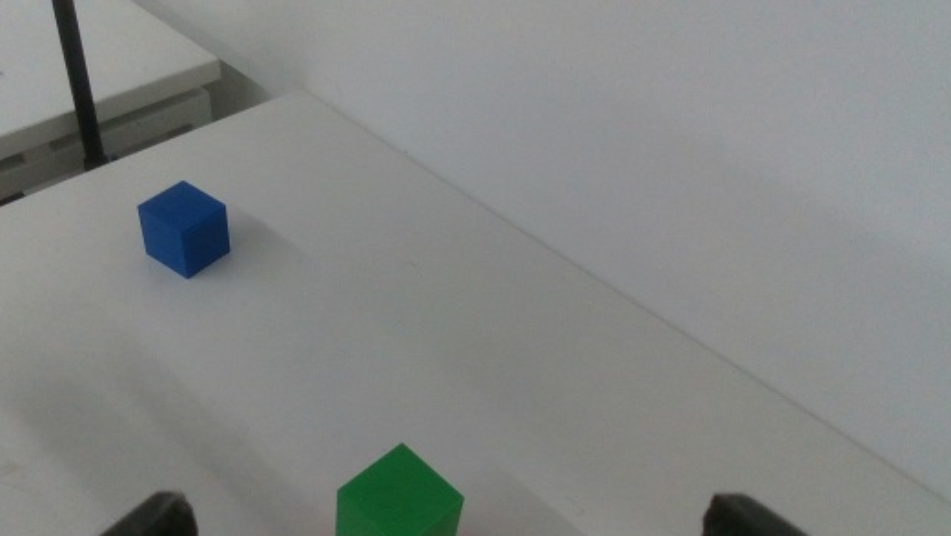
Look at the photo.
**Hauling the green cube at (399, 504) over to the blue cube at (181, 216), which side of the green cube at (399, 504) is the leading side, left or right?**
left

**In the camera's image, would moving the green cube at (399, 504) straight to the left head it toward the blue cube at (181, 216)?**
yes

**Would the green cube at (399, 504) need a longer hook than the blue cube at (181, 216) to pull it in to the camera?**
no

